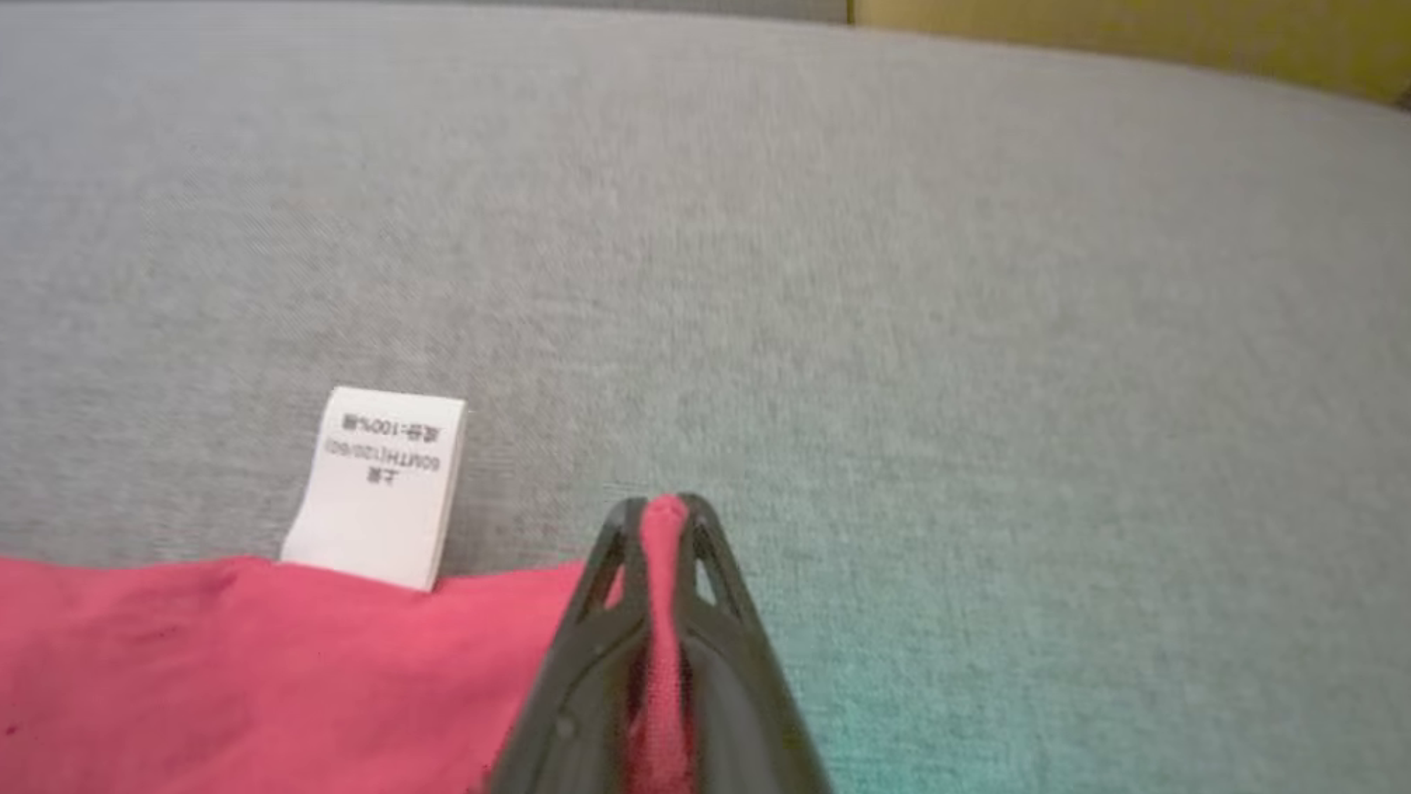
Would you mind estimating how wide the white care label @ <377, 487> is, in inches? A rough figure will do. About 1 inch
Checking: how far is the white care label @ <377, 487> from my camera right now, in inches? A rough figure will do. About 5 inches
